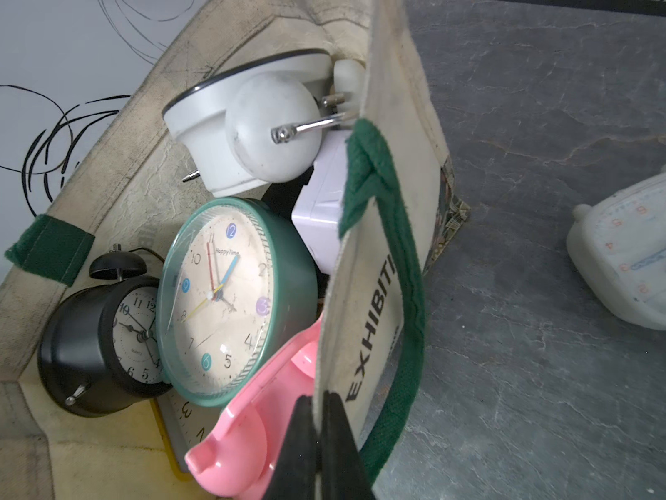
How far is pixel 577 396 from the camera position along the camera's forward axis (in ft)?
0.729

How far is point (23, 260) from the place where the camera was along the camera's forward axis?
6.62 inches

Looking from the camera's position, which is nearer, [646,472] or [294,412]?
[294,412]

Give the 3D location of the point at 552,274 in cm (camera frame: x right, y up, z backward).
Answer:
(18.9, -2.0, -25.4)

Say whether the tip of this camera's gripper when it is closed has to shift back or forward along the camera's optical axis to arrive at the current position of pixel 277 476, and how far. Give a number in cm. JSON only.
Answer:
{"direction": "back", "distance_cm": 3.3}

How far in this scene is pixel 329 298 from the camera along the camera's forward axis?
3.35 inches

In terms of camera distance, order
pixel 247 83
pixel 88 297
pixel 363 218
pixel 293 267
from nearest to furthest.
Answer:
pixel 363 218 < pixel 247 83 < pixel 293 267 < pixel 88 297

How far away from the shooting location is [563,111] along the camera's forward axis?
0.295m

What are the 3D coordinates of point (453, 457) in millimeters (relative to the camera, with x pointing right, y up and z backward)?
(99, -160, -238)

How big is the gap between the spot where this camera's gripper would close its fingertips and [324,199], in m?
0.080

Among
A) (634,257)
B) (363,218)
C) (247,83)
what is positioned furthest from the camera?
(634,257)

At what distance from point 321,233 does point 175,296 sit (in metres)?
0.135

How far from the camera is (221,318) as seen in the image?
169mm

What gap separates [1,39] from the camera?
12.97 inches

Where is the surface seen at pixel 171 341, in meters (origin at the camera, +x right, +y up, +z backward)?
(-0.114, -0.060, -0.190)

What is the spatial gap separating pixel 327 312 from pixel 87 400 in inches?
7.41

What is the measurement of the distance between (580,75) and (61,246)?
1.592ft

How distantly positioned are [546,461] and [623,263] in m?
0.145

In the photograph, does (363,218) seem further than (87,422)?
No

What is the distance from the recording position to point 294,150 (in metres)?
0.132

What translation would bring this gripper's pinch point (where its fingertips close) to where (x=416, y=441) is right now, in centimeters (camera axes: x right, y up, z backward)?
(7.8, -10.7, -15.6)

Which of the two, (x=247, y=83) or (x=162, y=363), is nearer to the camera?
(x=247, y=83)

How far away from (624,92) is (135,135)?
433 millimetres

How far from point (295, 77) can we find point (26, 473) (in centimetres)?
24.2

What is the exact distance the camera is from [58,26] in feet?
1.168

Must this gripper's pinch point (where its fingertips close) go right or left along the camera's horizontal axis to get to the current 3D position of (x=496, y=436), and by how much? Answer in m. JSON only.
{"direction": "right", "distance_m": 0.135}

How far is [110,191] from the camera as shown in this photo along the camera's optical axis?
0.659 feet
